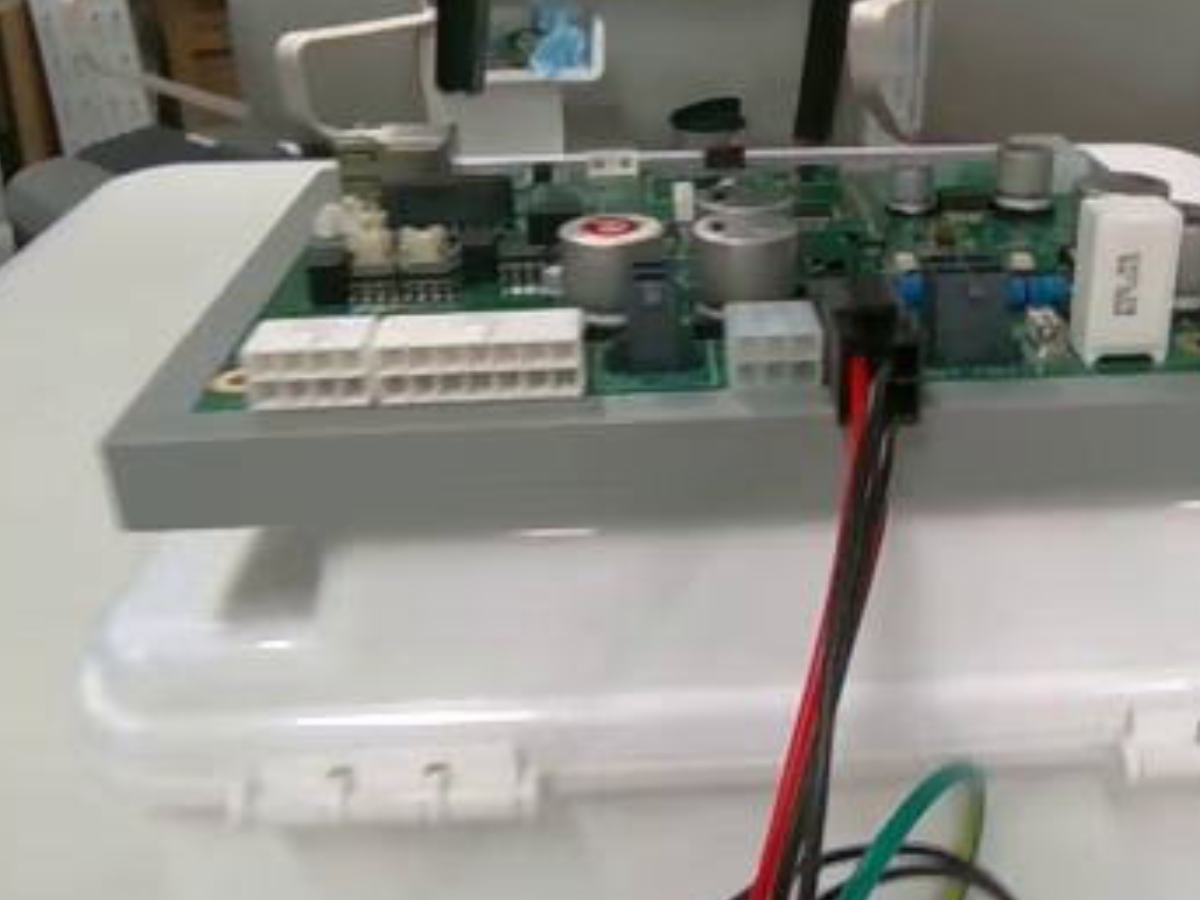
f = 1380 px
Q1. At a 3.6 centimetres opening, is the small white connector too wide for the gripper fingers?
A1. no

Q2. Identify the direction, left or right, in which the black plug must move to be horizontally centred in the picture.
A2. left

